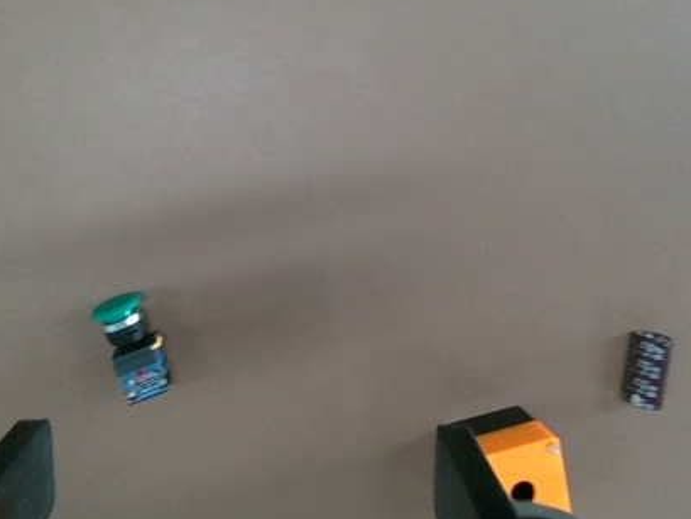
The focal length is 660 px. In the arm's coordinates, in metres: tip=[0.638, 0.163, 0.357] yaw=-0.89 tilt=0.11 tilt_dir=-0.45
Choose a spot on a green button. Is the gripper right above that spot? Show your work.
Green button: at (122, 306)
Going straight down, the gripper lands at: (231, 248)
Error right in the image: about -0.082 m
Error up in the image: about -0.038 m
Image right, in the arm's axes = (cos(yaw), sin(yaw)) = (cos(-0.89), sin(-0.89)) = (0.629, -0.777)
Image up, in the arm's axes = (-sin(yaw), cos(yaw)) = (0.777, 0.629)
Move = error right * image right + error up * image up = -0.082 * (0.629, -0.777) + (-0.038) * (0.777, 0.629) = (-0.081, 0.040) m
Goal = tip + move = (0.638, 0.163) + (-0.081, 0.040) = (0.557, 0.203) m
Length of the move = sqrt((-0.081)^2 + 0.040^2) = 0.090 m
Lined up (within 0.02 m)? 0.090 >= 0.02, so no
